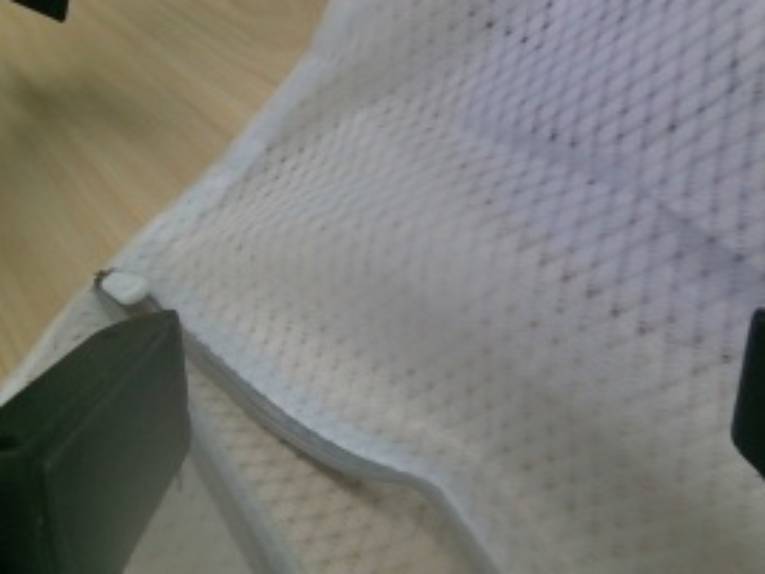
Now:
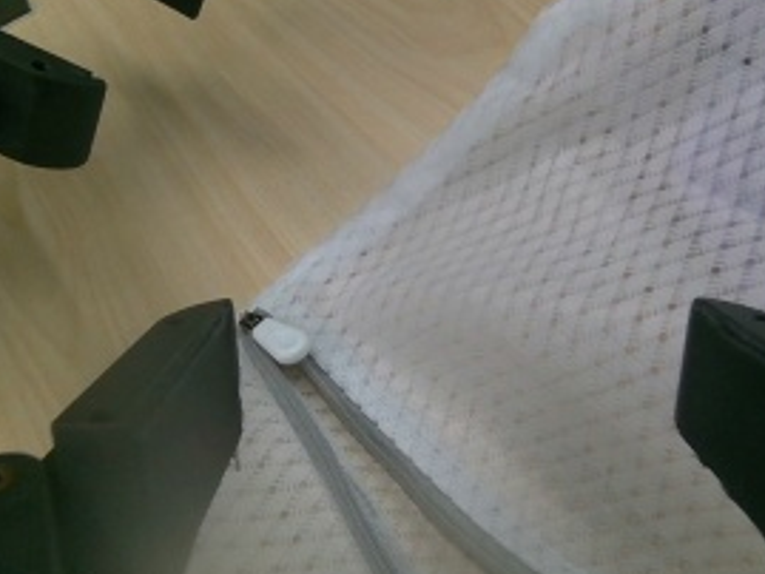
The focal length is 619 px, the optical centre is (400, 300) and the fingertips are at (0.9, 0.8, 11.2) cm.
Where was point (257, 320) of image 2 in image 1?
[108, 274]
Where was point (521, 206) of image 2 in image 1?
[327, 160]
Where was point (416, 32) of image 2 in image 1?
[255, 32]
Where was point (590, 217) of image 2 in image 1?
[383, 164]
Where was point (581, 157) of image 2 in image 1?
[372, 115]
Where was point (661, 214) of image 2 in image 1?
[436, 154]
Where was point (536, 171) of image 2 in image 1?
[339, 130]
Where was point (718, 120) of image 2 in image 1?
[471, 74]
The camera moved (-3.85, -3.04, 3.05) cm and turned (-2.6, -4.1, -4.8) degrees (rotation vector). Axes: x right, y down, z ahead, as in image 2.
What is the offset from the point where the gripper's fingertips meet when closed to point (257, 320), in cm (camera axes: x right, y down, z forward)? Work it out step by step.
In image 1: (108, 274)
Lens distortion: small
With the camera's turn undone = (108, 274) rotated by (2.6, 4.1, 4.8) degrees = (164, 225)
Shift in y = 225 - 320 = -95 px
Pixels from centre = 225 - 300 = -75 px
Depth = (focal length · move down - pixels from centre · move ahead) / shift = (619 · (-3.04) - (-75) · 3.05) / (-95) = (-1881.76 - (-228.75)) / (-95) = -1653.01 / (-95) = 17.4 cm
Right of the camera = (x - centre x) · depth / focal length = (257 - 400) · 17.4 / 619 = -4.0 cm
Down from the camera = (y - centre y) · depth / focal length = (320 - 300) · 17.4 / 619 = 0.6 cm
From the fingertips = (right, down, depth) - fingertips = (-4.0, 0.6, 17.4) - (0.9, 0.8, 11.2) = (-4.9, -0.2, 6.2) cm
If I closed now, would that point be between the fingertips? no
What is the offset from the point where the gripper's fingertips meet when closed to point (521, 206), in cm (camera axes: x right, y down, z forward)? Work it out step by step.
In image 1: (327, 160)
Lens distortion: small
With the camera's turn undone = (327, 160) rotated by (2.6, 4.1, 4.8) degrees = (384, 127)
Shift in x = 384 - 521 = -137 px
Pixels from centre = 384 - 400 = -16 px
Depth = (focal length · move right - pixels from centre · move ahead) / shift = (619 · (-3.85) - (-16) · 3.05) / (-137) = (-2383.15 - (-48.8)) / (-137) = -2334.35 / (-137) = 17.0 cm
Right of the camera = (x - centre x) · depth / focal length = (521 - 400) · 17.0 / 619 = 3.3 cm
Down from the camera = (y - centre y) · depth / focal length = (206 - 300) · 17.0 / 619 = -2.6 cm
From the fingertips = (right, down, depth) - fingertips = (3.3, -2.6, 17.0) - (0.9, 0.8, 11.2) = (2.4, -3.4, 5.8) cm
If I closed now, would that point be between the fingertips? no
